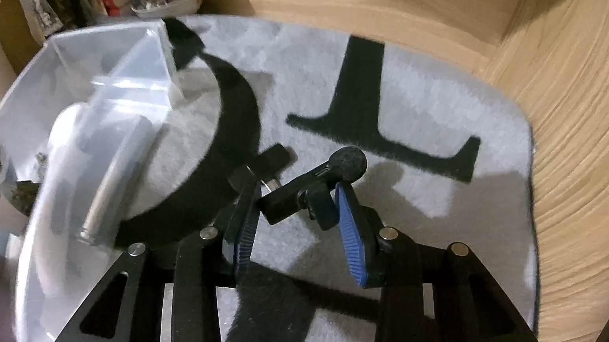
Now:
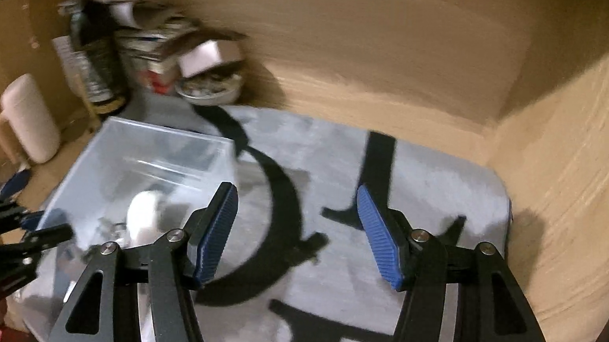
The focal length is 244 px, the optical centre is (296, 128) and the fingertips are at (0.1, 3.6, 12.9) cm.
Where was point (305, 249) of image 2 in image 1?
[262, 172]
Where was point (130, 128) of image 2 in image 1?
[69, 43]
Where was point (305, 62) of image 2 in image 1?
out of view
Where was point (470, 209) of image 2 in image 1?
[484, 129]
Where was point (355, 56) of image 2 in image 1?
out of view
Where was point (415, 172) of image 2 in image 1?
[411, 79]
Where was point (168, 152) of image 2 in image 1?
[108, 65]
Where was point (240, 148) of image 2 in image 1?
[190, 55]
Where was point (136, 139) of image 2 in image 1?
[75, 55]
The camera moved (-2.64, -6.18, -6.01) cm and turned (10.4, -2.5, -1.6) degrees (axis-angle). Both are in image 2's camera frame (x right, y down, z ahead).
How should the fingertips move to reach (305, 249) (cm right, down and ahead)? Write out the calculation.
Match in image 1: (262, 172)
Lens distortion: small
Corrected for the turn = (262, 172) rotated by (-10.4, 2.5, 1.6) degrees = (269, 219)
Shift in x = 269 - 305 = -36 px
Pixels from centre = 269 - 296 = -27 px
Depth = (focal length · move right - pixels from centre · move ahead) / shift = (244 · (-2.64) - (-27) · (-6.01)) / (-36) = (-644.16 - 162.27) / (-36) = -806.43 / (-36) = 22.4 cm
Right of the camera ≈ 0.9 cm
Down from the camera ≈ 12.1 cm
Offset = (right, down, depth) - fingertips = (0.9, 12.1, 22.4) - (0.1, 3.6, 12.9) = (0.8, 8.5, 9.5) cm
Would closing now pinch that exact spot? no
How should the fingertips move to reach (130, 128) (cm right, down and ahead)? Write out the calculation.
Match in image 1: (69, 43)
Lens distortion: too large to triangulate
Depth by eye ≈ 22.7 cm
Right of the camera ≈ -18.6 cm
Down from the camera ≈ 0.0 cm
Offset = (right, down, depth) - fingertips = (-18.6, 0.0, 22.7) - (0.1, 3.6, 12.9) = (-18.7, -3.6, 9.8) cm
Would closing now pinch that exact spot? no
